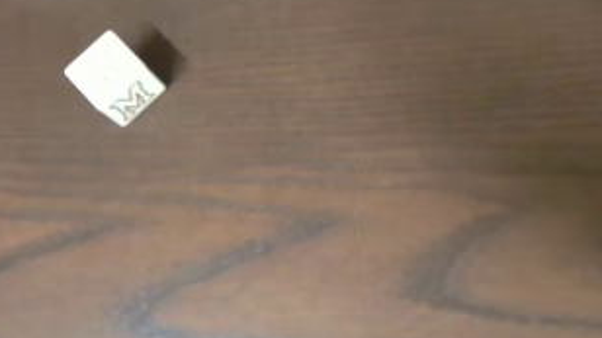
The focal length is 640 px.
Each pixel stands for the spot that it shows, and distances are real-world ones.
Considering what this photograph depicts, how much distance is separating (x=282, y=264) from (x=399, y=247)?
0.056m

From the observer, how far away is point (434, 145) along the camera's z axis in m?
0.304

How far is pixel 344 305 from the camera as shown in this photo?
11.49 inches

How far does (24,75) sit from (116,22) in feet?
0.189

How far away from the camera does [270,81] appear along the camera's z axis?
329 mm

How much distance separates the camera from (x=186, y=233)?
0.316m

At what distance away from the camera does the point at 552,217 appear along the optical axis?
284mm

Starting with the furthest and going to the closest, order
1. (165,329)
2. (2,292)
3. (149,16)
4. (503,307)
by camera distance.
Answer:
(149,16)
(2,292)
(165,329)
(503,307)

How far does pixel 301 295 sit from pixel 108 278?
0.096 m

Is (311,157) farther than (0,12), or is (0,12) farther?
(0,12)

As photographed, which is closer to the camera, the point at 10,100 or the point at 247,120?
the point at 247,120

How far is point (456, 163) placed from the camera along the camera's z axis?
11.80 inches

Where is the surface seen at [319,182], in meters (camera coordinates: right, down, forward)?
(0.010, 0.007, 0.310)

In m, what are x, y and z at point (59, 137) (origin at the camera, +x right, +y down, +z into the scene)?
(-0.126, -0.017, 0.343)

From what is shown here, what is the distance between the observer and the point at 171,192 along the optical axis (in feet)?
1.059

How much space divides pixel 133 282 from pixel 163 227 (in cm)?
2.9

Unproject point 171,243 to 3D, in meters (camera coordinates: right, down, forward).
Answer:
(-0.063, 0.036, 0.315)

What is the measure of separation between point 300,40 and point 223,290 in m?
0.133

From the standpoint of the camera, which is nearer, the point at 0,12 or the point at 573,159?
the point at 573,159

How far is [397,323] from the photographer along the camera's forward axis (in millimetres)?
285

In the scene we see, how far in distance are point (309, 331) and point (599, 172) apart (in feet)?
0.502

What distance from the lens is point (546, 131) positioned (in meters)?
0.295

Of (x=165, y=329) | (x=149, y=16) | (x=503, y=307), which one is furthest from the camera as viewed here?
(x=149, y=16)
